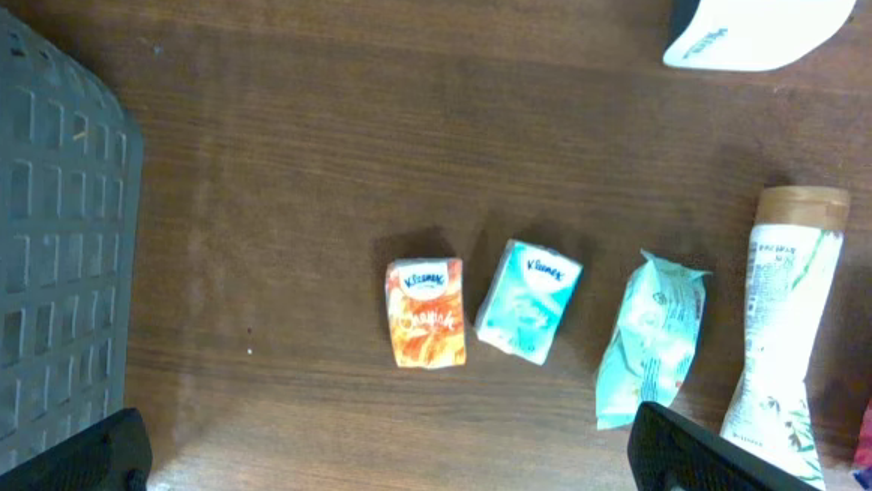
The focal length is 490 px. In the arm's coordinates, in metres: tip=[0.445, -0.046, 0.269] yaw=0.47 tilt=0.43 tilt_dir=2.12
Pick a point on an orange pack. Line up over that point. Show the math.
Orange pack: at (423, 281)
Spot straight below the gripper: (406, 300)
Offset right in the image ≈ 0.013 m
Offset up in the image ≈ 0.014 m
Image right, in the arm's axes = (cos(yaw), sin(yaw)) = (cos(0.47), sin(0.47)) = (0.892, 0.453)
Image up, in the arm's axes = (-sin(yaw), cos(yaw)) = (-0.453, 0.892)
Move = offset right · image right + offset up · image up = 0.013 · (0.892, 0.453) + 0.014 · (-0.453, 0.892) = (0.005, 0.018) m
New position = tip + move = (0.445, -0.046) + (0.005, 0.018) = (0.450, -0.028) m
Length of the move = √(0.005² + 0.018²) = 0.019 m
Lined up before the move (within 0.02 m)? 0.019 < 0.02, so yes
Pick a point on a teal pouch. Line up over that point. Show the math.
Teal pouch: at (650, 352)
Spot straight below the gripper: (406, 300)
Offset right in the image ≈ 0.164 m
Offset up in the image ≈ -0.031 m
Image right, in the arm's axes = (cos(yaw), sin(yaw)) = (cos(0.47), sin(0.47)) = (0.892, 0.453)
Image up, in the arm's axes = (-sin(yaw), cos(yaw)) = (-0.453, 0.892)
Move = offset right · image right + offset up · image up = 0.164 · (0.892, 0.453) + (-0.031) · (-0.453, 0.892) = (0.160, 0.047) m
New position = tip + move = (0.445, -0.046) + (0.160, 0.047) = (0.605, 0.001) m
Length of the move = √(0.160² + 0.047²) = 0.167 m
Lined up before the move (within 0.02 m)? 0.167 ≥ 0.02, so no
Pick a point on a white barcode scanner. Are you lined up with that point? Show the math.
White barcode scanner: at (743, 29)
Spot straight below the gripper: (406, 300)
Offset right in the image ≈ 0.210 m
Offset up in the image ≈ 0.175 m
Image right, in the arm's axes = (cos(yaw), sin(yaw)) = (cos(0.47), sin(0.47)) = (0.892, 0.453)
Image up, in the arm's axes = (-sin(yaw), cos(yaw)) = (-0.453, 0.892)
Move = offset right · image right + offset up · image up = 0.210 · (0.892, 0.453) + 0.175 · (-0.453, 0.892) = (0.108, 0.251) m
New position = tip + move = (0.445, -0.046) + (0.108, 0.251) = (0.553, 0.205) m
Length of the move = √(0.108² + 0.251²) = 0.273 m
Lined up (within 0.02 m)? 0.273 ≥ 0.02, so no
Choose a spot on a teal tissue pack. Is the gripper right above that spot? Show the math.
Teal tissue pack: at (536, 275)
Spot straight below the gripper: (406, 300)
Offset right in the image ≈ 0.090 m
Offset up in the image ≈ 0.019 m
Image right, in the arm's axes = (cos(yaw), sin(yaw)) = (cos(0.47), sin(0.47)) = (0.892, 0.453)
Image up, in the arm's axes = (-sin(yaw), cos(yaw)) = (-0.453, 0.892)
Move = offset right · image right + offset up · image up = 0.090 · (0.892, 0.453) + 0.019 · (-0.453, 0.892) = (0.072, 0.058) m
New position = tip + move = (0.445, -0.046) + (0.072, 0.058) = (0.517, 0.012) m
Length of the move = √(0.072² + 0.058²) = 0.092 m
Lined up (within 0.02 m)? 0.092 ≥ 0.02, so no
